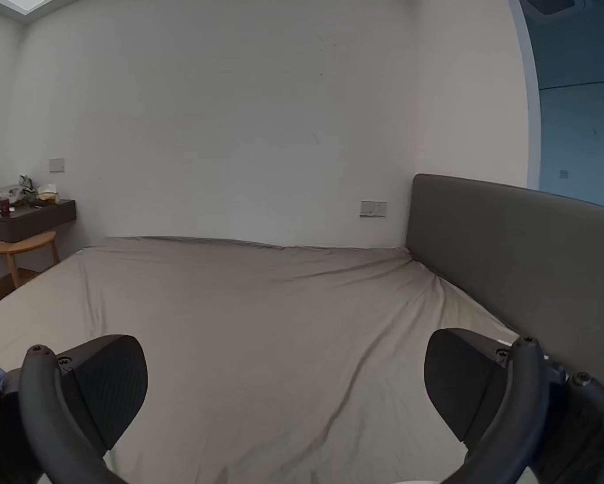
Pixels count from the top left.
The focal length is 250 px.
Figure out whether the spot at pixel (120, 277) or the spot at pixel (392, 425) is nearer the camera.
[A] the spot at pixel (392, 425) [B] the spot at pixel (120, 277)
A

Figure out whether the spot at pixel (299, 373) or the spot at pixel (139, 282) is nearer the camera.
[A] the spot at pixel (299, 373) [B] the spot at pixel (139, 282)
A

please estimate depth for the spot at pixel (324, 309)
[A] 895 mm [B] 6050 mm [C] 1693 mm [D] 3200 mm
A

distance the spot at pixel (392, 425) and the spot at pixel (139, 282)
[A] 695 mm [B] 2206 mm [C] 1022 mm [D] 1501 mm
C

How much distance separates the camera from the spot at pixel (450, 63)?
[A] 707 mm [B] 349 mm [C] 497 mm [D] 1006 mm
D

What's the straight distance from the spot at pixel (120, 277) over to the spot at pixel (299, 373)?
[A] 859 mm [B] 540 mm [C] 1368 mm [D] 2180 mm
A

